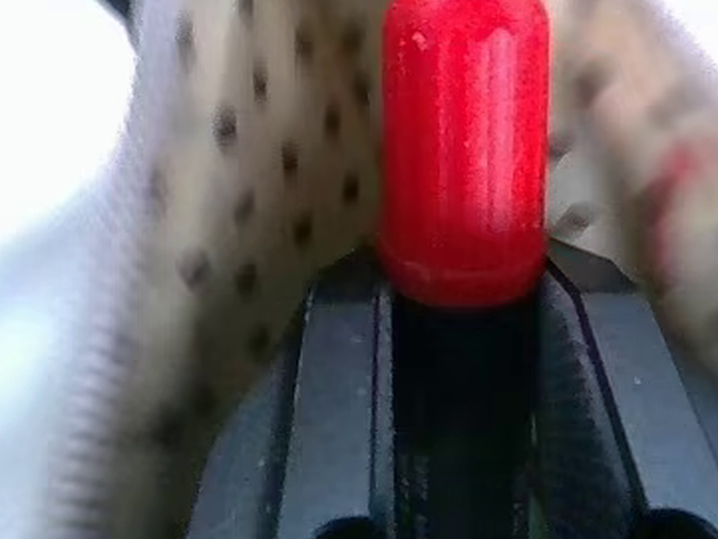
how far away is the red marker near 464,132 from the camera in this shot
73 millimeters
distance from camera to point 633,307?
71 millimeters
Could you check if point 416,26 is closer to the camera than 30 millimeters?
no
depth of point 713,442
61 millimeters
